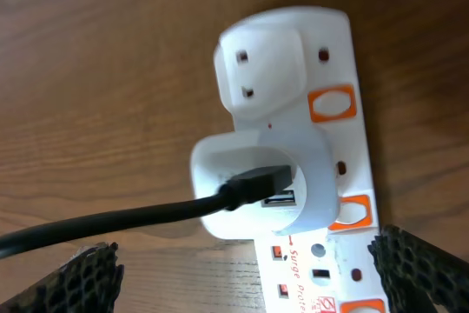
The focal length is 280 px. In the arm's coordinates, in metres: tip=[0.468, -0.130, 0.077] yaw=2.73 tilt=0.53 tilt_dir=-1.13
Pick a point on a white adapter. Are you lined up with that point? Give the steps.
White adapter: pixel (287, 76)
Where the gripper would land: (264, 229)
Gap right in the picture ≈ 0.004 m
Gap up in the picture ≈ 0.069 m
Picture right, in the arm's axes = (cos(yaw), sin(yaw)) = (cos(2.73), sin(2.73)) = (-0.916, 0.400)
Picture up, in the arm's axes = (-sin(yaw), cos(yaw)) = (-0.400, -0.916)
Move = gap right * picture right + gap up * picture up = 0.004 * (-0.916, 0.400) + 0.069 * (-0.400, -0.916) = (-0.031, -0.062) m
Goal = tip + move = (0.468, -0.130) + (-0.031, -0.062) = (0.437, -0.192) m
Length of the move = sqrt((-0.031)^2 + (-0.062)^2) = 0.069 m
Lined up (within 0.02 m)? 0.069 >= 0.02, so no
